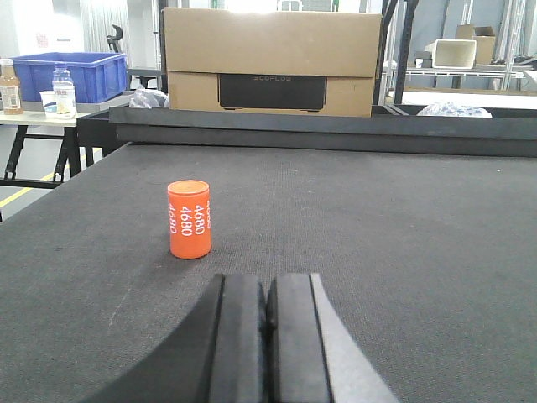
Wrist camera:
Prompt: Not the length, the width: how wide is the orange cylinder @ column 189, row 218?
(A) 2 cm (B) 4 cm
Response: B

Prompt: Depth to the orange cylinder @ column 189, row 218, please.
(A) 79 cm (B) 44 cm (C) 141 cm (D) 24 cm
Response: B

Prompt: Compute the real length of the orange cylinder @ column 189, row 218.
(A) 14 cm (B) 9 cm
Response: B

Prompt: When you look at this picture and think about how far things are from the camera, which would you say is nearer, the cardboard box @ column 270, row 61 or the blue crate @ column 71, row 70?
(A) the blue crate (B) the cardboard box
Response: B

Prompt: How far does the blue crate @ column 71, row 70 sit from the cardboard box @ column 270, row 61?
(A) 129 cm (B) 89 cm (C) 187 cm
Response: B

